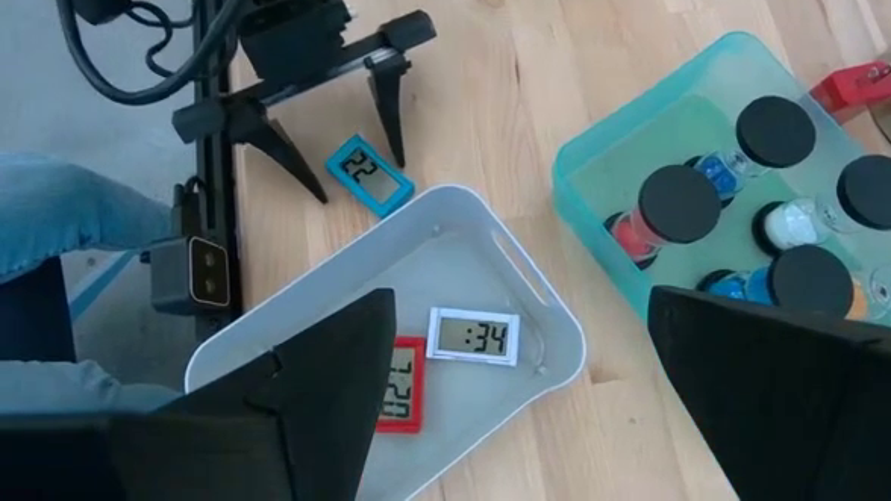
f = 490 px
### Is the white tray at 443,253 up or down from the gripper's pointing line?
down

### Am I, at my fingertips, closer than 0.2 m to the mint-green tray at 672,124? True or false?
false

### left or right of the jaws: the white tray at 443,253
left

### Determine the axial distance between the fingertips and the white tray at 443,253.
24.2 cm

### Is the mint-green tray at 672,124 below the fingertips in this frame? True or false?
false

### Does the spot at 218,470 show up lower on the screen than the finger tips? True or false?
true

